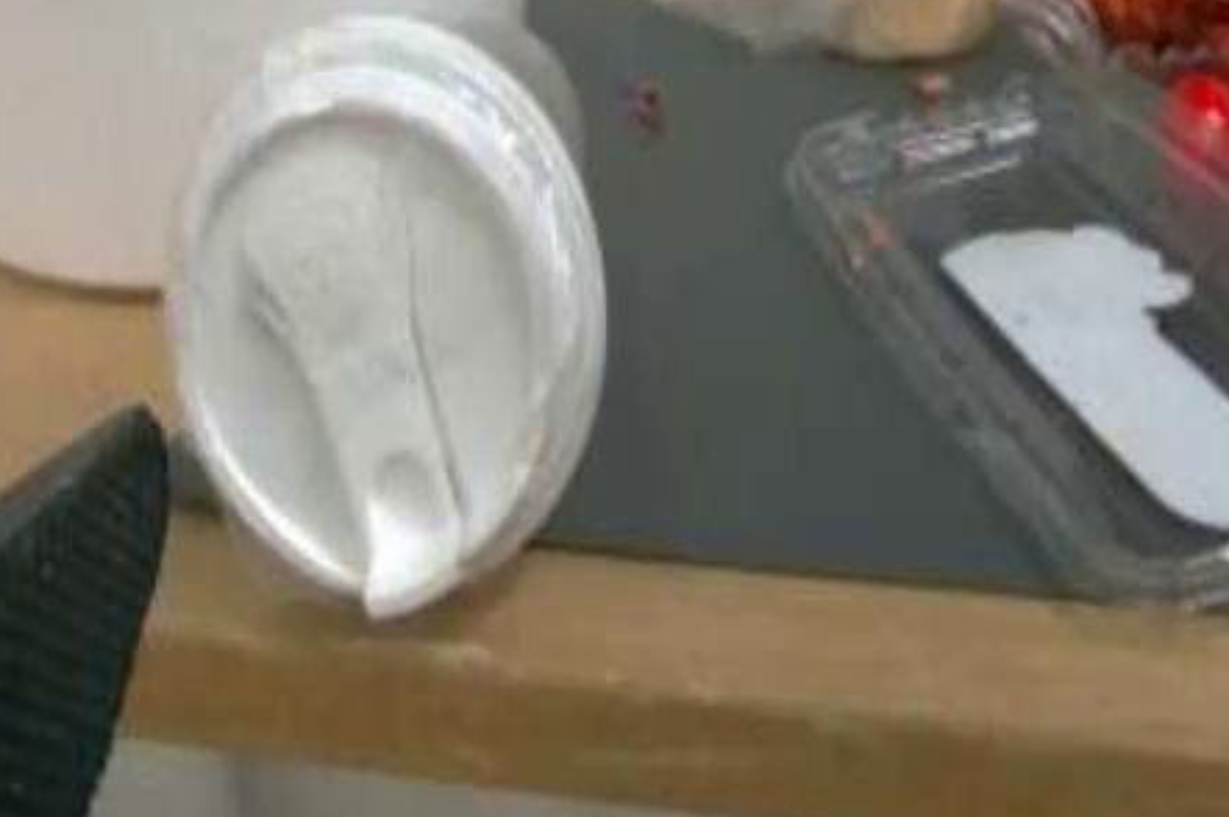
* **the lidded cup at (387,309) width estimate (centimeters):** 8.5
